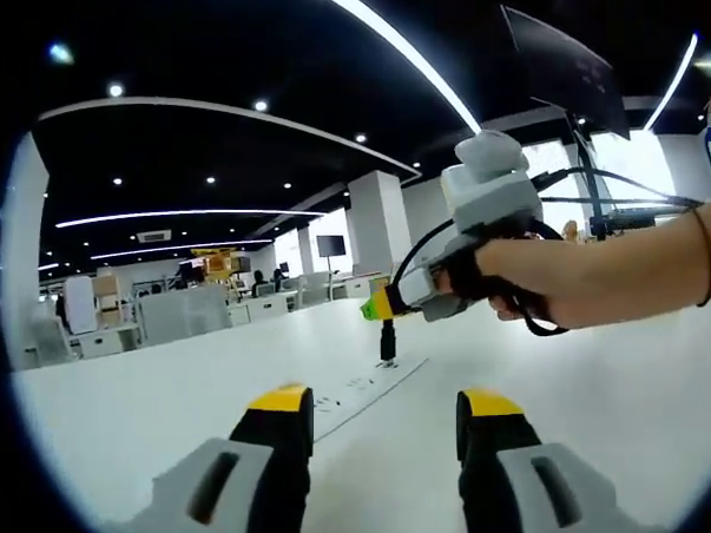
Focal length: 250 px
Give me the range from the camera to the surface at (x=316, y=289).
1) 5147 millimetres
2) 1219 millimetres
3) 2504 millimetres
4) 10578 millimetres
3
The surface at (x=335, y=339) and the surface at (x=524, y=281): which of them is farther from the lens?
1) the surface at (x=524, y=281)
2) the surface at (x=335, y=339)
2
Please tell me whether the surface at (x=403, y=331) or the surface at (x=342, y=160) is farther from the camera.
1) the surface at (x=342, y=160)
2) the surface at (x=403, y=331)
1
Which is closer to the camera if you compare the surface at (x=379, y=267) and the surface at (x=387, y=383)?
1) the surface at (x=387, y=383)
2) the surface at (x=379, y=267)
1
In three-dimensional space, how far apart are the surface at (x=403, y=331) and the surface at (x=387, y=383)?
1) 254 millimetres
2) 112 millimetres
3) 169 millimetres
4) 382 millimetres
3
